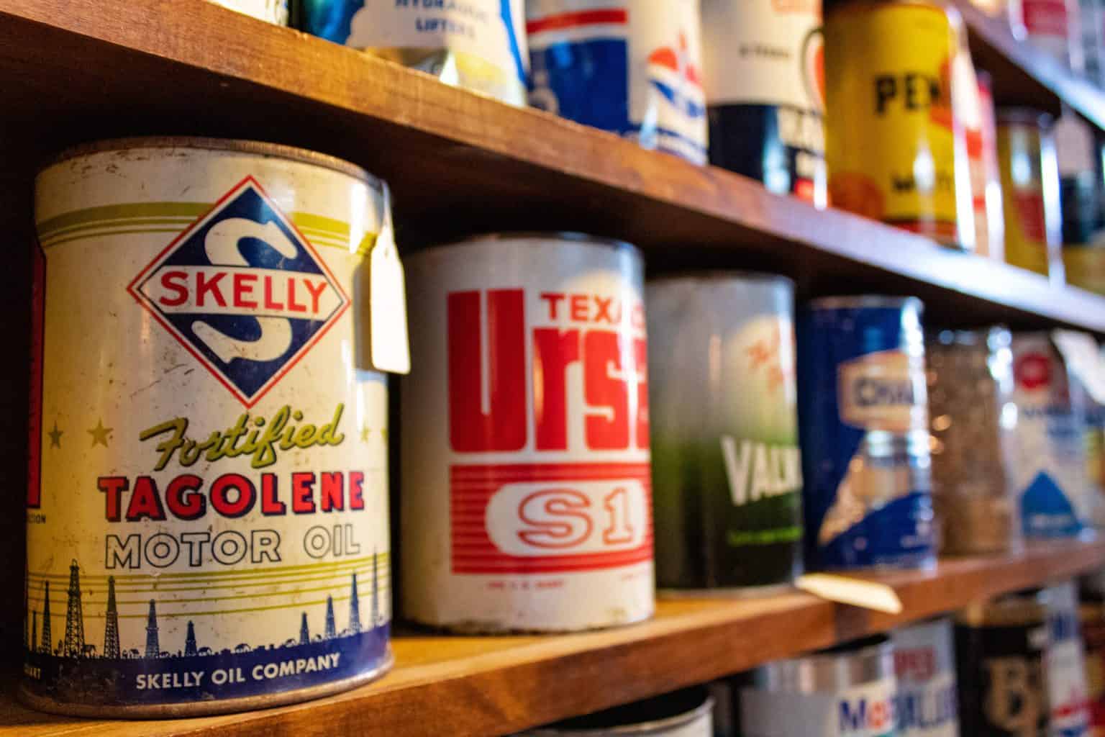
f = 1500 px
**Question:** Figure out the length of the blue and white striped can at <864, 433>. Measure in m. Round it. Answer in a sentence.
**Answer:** At full length, the blue and white striped can at <864, 433> measures close to 0.12 m.

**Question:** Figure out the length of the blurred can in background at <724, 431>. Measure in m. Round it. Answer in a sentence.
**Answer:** At full length, the blurred can in background at <724, 431> measures close to 0.13 m.

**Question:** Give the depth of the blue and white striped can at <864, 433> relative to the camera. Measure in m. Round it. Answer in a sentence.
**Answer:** From the lens, the blue and white striped can at <864, 433> is about 0.68 m away.

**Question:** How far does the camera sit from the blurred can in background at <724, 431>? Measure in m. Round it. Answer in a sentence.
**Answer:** The z-distance from the camera to the blurred can in background at <724, 431> is 0.62 m.

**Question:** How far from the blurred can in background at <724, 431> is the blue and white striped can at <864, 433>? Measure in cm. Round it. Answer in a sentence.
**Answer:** The straight-line distance between the blue and white striped can at <864, 433> and the blurred can in background at <724, 431> is 9 cm.

